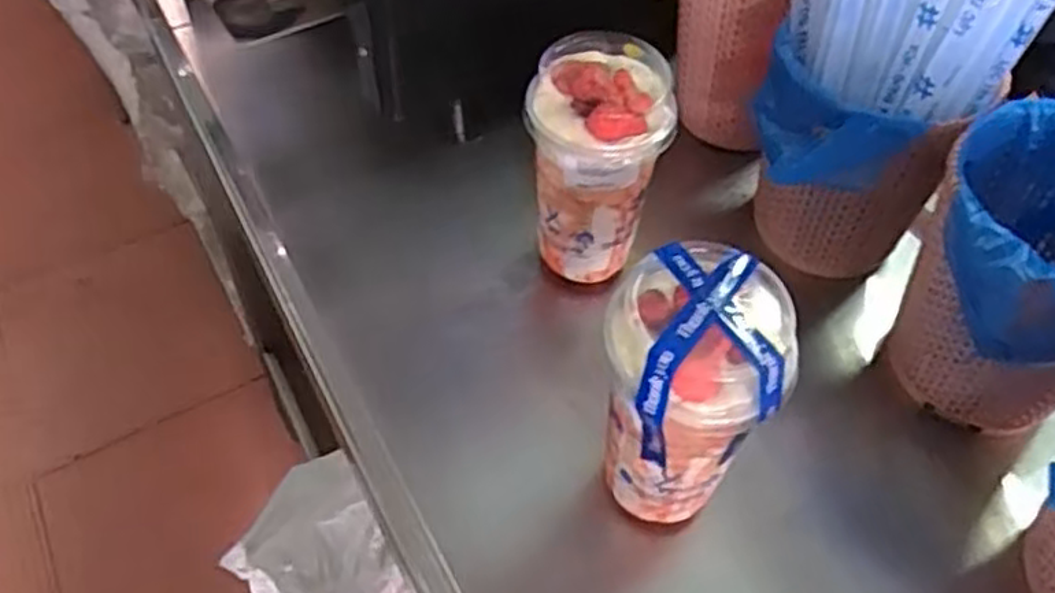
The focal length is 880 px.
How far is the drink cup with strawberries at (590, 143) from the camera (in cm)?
58.9
